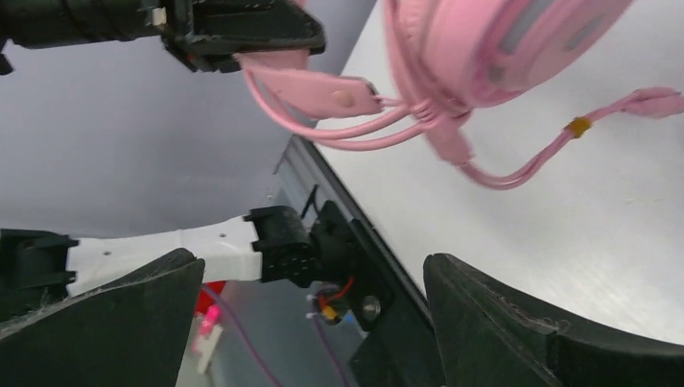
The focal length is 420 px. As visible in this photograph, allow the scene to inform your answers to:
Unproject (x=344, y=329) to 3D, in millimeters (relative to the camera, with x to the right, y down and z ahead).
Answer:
(3, 183, 553)

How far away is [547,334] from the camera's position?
0.07m

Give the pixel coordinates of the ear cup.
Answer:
[509, 24]

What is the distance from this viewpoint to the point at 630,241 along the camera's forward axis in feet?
1.02

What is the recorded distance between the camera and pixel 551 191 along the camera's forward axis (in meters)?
0.36

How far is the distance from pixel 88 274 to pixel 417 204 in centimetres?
35.6

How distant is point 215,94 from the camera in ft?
2.15

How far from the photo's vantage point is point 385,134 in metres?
0.54

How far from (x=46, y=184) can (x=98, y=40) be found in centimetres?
47.4

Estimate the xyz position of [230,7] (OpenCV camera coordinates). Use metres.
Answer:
(-0.067, -0.112, 0.247)

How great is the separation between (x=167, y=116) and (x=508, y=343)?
65.7 cm

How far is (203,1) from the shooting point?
24.7 centimetres

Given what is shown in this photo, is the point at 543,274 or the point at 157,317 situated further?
the point at 543,274

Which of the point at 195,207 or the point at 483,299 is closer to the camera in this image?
the point at 483,299

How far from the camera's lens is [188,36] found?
0.23 m

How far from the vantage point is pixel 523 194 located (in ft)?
1.26

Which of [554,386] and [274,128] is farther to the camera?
[274,128]

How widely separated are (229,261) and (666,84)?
0.41m
